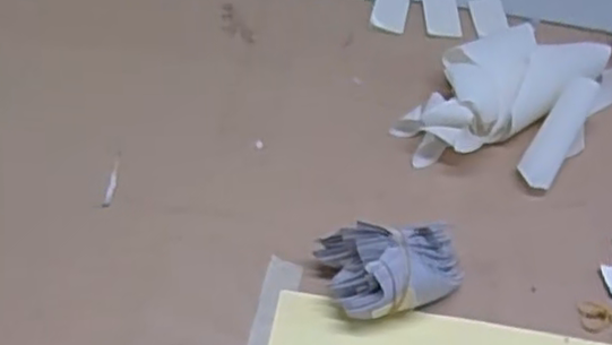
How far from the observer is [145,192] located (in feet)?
1.741

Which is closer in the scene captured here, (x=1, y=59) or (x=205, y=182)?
(x=205, y=182)

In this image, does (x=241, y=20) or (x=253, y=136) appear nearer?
(x=253, y=136)

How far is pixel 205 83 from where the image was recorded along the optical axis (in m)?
0.600

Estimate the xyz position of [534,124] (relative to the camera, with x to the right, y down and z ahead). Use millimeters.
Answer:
(173, -36, 558)

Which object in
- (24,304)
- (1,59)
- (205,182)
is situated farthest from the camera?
(1,59)

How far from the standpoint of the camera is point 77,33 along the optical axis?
2.049 feet

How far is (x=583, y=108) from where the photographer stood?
553mm

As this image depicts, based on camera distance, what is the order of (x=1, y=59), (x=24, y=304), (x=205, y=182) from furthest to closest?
(x=1, y=59) > (x=205, y=182) > (x=24, y=304)

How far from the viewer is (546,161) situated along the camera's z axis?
21.21 inches

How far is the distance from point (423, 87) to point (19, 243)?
1.080 feet

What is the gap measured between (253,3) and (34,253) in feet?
0.965

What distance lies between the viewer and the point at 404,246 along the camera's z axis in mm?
455

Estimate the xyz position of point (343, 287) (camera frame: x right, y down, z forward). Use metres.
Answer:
(0.023, 0.072, 0.465)

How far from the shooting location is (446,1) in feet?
2.208

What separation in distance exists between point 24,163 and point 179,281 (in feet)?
0.489

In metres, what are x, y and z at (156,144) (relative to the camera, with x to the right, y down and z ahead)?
(-0.111, -0.021, 0.560)

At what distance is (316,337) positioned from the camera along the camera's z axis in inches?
18.35

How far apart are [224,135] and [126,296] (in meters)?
0.147

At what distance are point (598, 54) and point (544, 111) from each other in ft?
0.271

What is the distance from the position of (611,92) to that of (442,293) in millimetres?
256

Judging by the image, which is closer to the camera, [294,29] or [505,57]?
[505,57]

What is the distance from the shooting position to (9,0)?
0.642 m
